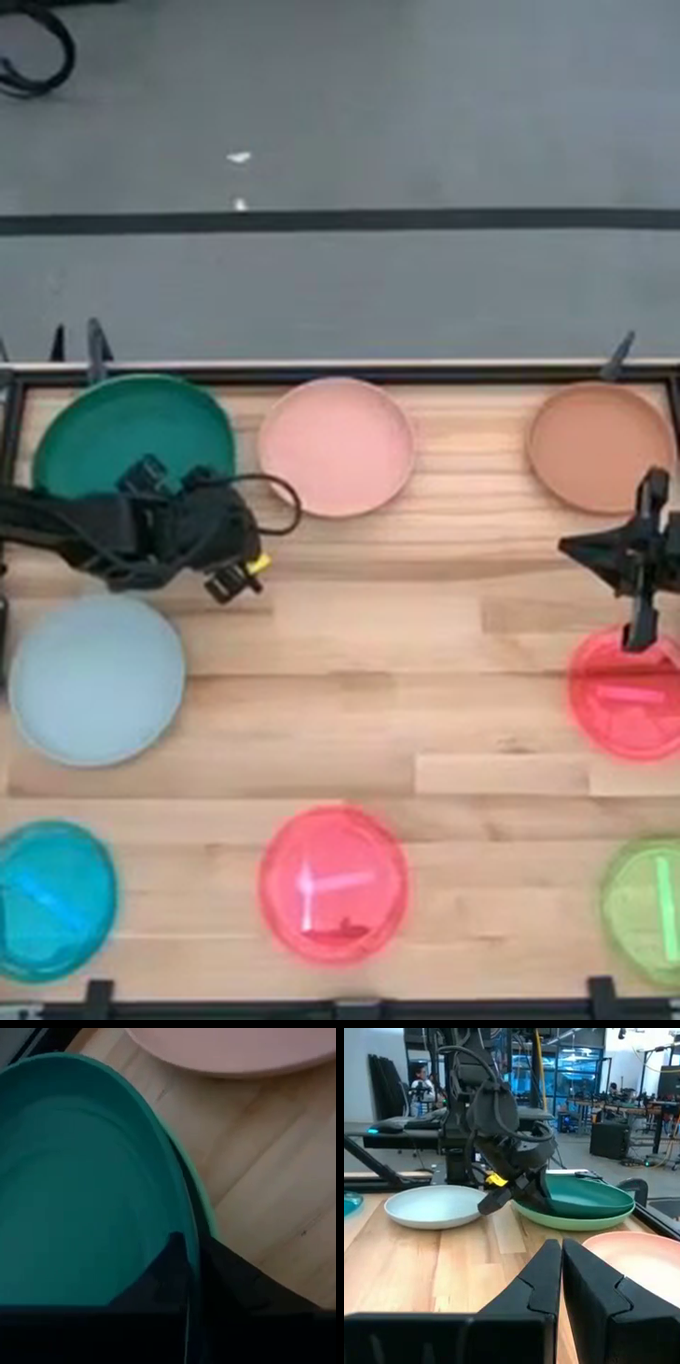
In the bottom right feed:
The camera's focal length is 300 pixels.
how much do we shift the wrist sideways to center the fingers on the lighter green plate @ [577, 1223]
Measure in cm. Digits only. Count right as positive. 5.9
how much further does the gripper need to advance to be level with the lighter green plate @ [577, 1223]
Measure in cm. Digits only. 37.2
